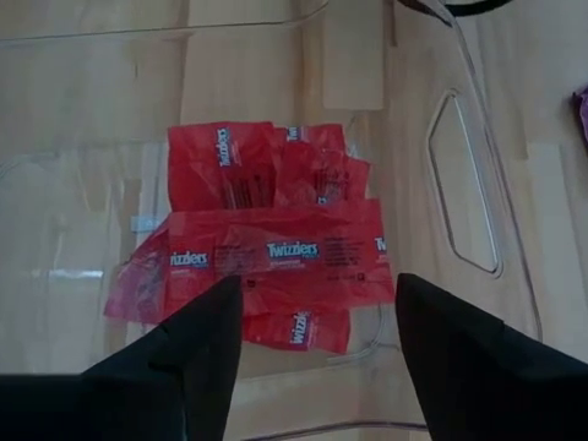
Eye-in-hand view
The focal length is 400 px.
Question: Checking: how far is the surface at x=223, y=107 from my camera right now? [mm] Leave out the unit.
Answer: 256

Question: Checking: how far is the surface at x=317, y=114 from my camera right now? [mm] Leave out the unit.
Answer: 263

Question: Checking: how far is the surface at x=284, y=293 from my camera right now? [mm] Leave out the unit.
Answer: 198

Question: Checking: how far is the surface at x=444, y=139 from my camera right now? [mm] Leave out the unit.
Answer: 269

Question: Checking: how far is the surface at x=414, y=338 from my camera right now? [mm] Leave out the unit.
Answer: 93

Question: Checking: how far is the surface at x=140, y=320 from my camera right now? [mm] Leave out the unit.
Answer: 206

